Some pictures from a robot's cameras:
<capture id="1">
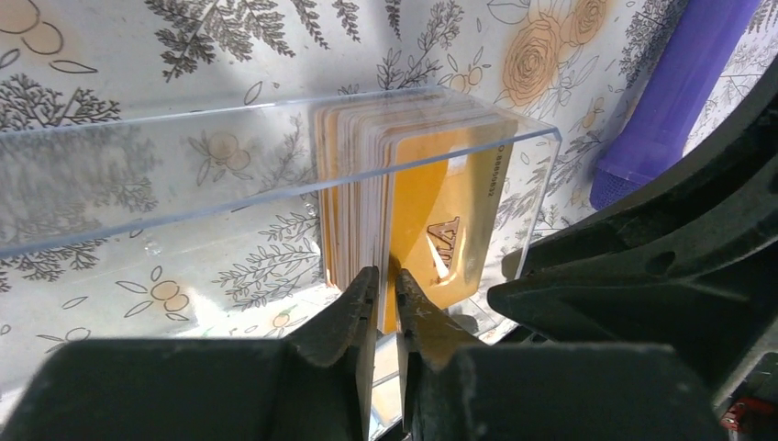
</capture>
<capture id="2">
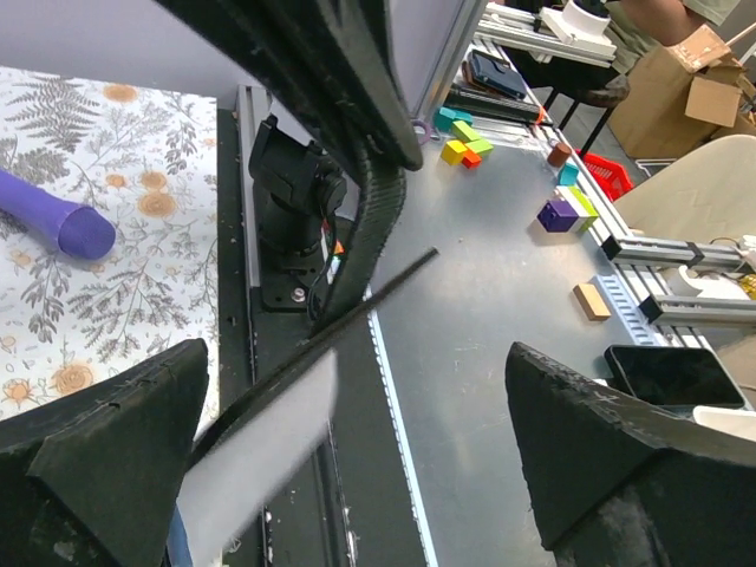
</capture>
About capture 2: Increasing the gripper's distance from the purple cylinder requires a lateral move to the right.
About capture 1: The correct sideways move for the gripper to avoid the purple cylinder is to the left.
